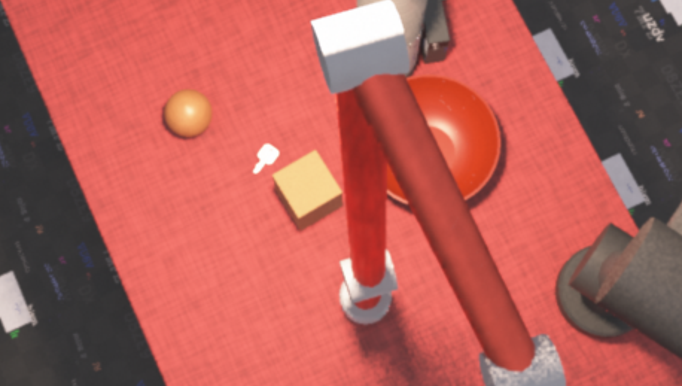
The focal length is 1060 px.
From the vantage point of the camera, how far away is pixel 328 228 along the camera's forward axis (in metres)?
1.484

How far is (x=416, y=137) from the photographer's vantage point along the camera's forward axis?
779 millimetres

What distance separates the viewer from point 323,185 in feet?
4.646

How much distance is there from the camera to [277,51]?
1.550 meters

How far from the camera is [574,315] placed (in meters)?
1.418

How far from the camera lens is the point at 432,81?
1483 mm

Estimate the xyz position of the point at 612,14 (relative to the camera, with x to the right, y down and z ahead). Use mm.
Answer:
(619, -407, 2429)

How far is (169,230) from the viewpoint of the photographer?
4.865 ft

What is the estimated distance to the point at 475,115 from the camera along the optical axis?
1489 mm

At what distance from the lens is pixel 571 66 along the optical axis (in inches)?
94.37

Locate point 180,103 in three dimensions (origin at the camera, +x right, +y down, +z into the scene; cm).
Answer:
(-22.0, -12.2, 146.0)

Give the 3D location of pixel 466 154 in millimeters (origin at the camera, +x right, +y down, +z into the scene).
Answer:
(178, -55, 1501)
